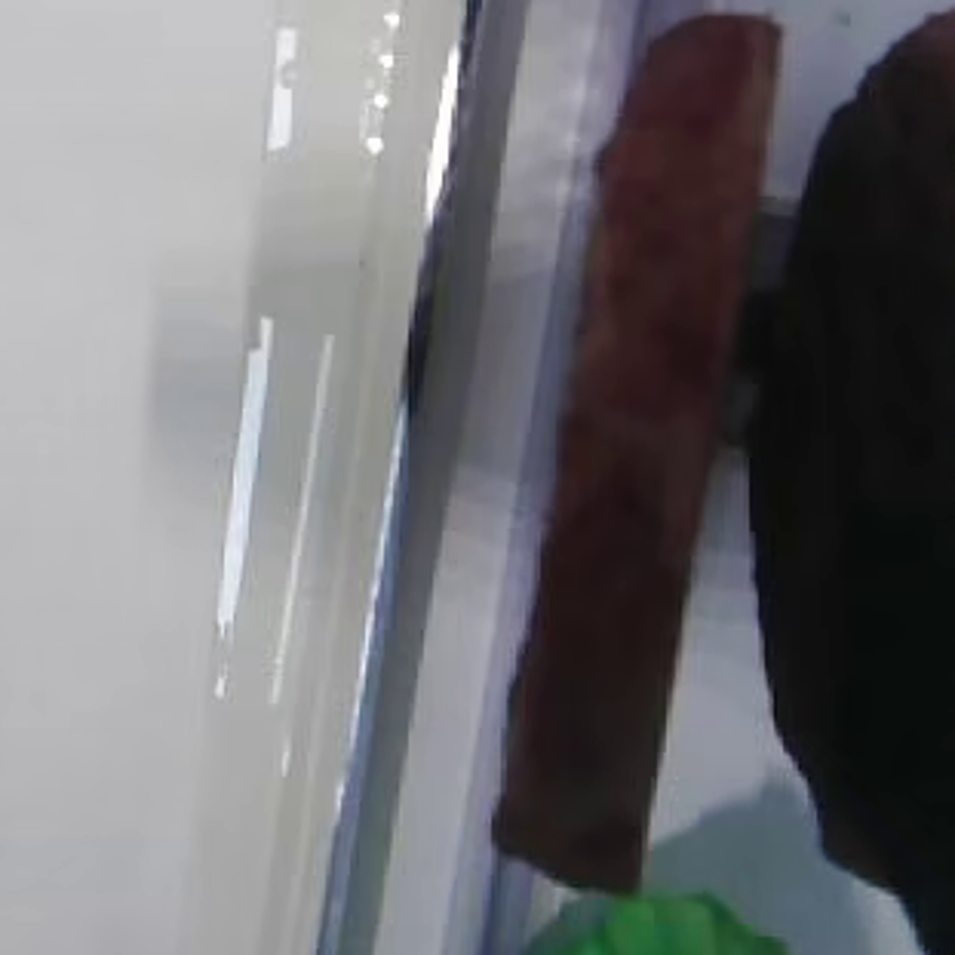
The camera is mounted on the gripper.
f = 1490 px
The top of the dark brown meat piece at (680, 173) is 90 mm above the tabletop.
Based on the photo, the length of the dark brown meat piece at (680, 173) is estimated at 81 mm.
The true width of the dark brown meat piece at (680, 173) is 13 mm.
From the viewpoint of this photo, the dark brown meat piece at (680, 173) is 126 mm away.
